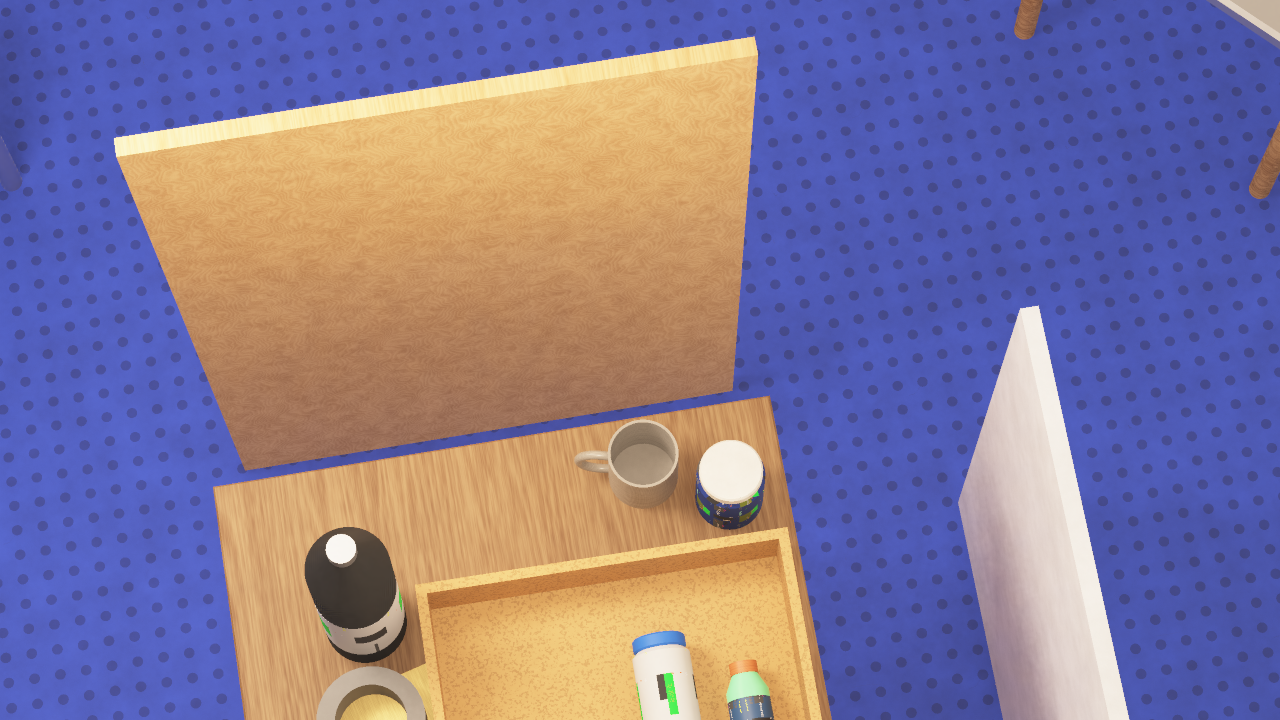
the mug at <638, 463> further than 5.6 ft from cam
Yes or no?
yes

Let me know the depth of the bottle at <356, 594>. Reply in plain English.
About 11.1 ft from the camera.

From the camera, how far is the jar at <730, 485>? Reply in plain English.
11.7 ft.

What's the depth of the spot at pixel <482, 693> in this frame? Reply in plain English.
Estimated at 11.8 ft.

What's the distance to the spot at pixel <322, 241> from the camera position? Reply in plain English.
It's about 11.8 ft away.

Give the depth of the spot at pixel <283, 232> relative to the camera. Reply in plain English.
Around 11.7 ft.

